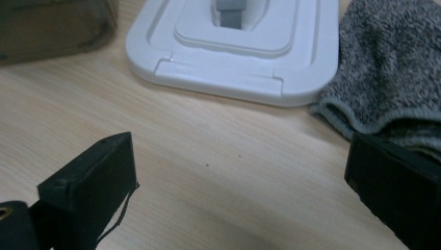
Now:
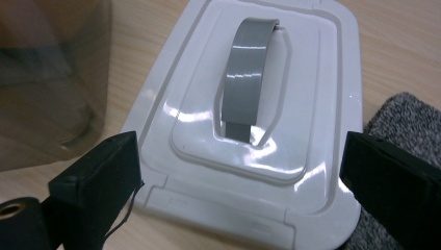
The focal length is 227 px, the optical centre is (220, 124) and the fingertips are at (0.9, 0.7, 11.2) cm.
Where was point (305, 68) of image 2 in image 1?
out of view
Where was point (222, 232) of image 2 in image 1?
[220, 90]
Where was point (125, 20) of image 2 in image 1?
out of view
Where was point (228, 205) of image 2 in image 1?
[225, 70]
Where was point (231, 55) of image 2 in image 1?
out of view
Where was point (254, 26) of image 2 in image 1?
out of view
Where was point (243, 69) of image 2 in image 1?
out of view
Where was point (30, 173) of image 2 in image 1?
[54, 65]
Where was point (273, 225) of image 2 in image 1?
[263, 80]
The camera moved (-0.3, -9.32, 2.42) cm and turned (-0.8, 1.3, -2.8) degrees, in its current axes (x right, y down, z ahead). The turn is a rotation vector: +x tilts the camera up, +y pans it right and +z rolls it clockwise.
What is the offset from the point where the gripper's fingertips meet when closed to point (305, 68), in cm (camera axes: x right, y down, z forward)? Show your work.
Same point in image 1: out of view, so can't triangulate
Depth by eye ≈ 19.4 cm
Right of the camera = (x − centre x) × depth ÷ focal length = (305 − 220) × 19.4 ÷ 227 = 7.3 cm
Down from the camera = (y − centre y) × depth ÷ focal length = (68 − 124) × 19.4 ÷ 227 = -4.8 cm
Offset = (right, down, depth) − fingertips = (7.3, -4.8, 19.4) − (0.9, 0.7, 11.2) = (6.4, -5.5, 8.2) cm
If I closed now, would that point be between the fingertips? no
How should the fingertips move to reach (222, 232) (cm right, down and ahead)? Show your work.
Same point in image 1: (220, 90)
Lens distortion: small
Corrected for the turn = (220, 90) rotated by (0.8, -1.3, 2.8) degrees = (217, 87)
Shift in y = 87 − 232 = -145 px
Pixels from centre = 87 − 124 = -37 px
Depth = (focal length × move down − pixels from centre × move ahead) ÷ shift = (227 × (-9.32) − (-37) × 2.42) ÷ (-145) = (-2115.64 − (-89.54)) ÷ (-145) = -2026.1 ÷ (-145) = 14.0 cm
Right of the camera = (x − centre x) × depth ÷ focal length = (222 − 220) × 14.0 ÷ 227 = 0.1 cm
Down from the camera = (y − centre y) × depth ÷ focal length = (232 − 124) × 14.0 ÷ 227 = 6.7 cm
Offset = (right, down, depth) − fingertips = (0.1, 6.7, 14.0) − (0.9, 0.7, 11.2) = (-0.8, 6.0, 2.8) cm
If I closed now, would that point be between the fingertips? no
